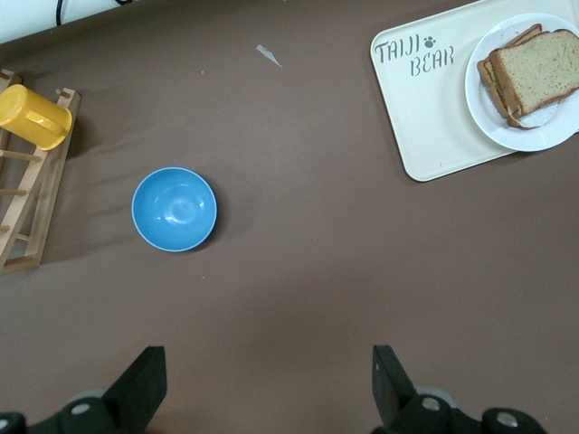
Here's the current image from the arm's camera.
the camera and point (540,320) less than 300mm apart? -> No
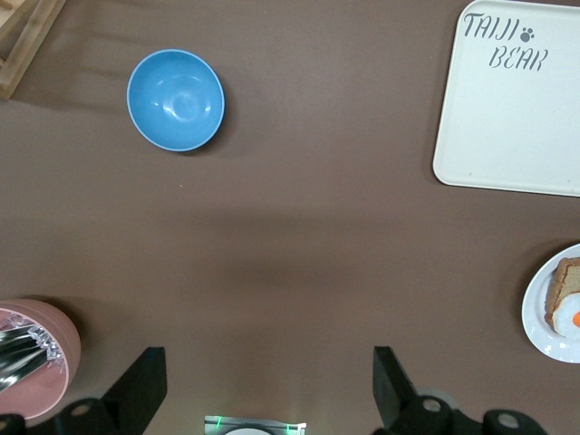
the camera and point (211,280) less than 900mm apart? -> Yes
